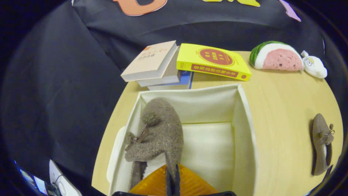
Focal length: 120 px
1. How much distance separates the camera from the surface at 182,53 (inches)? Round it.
Looks like 16 inches.
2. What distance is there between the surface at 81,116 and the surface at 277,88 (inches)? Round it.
Around 42 inches, point to point.
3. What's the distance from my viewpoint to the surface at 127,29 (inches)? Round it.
I'd estimate 24 inches.
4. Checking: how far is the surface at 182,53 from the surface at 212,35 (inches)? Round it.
About 14 inches apart.
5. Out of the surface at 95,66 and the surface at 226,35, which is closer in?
I'd say the surface at 226,35.
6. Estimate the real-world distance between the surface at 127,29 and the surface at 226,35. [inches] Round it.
25 inches or so.
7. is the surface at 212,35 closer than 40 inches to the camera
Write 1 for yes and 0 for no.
1
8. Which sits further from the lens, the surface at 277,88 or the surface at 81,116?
The farther one is the surface at 81,116.
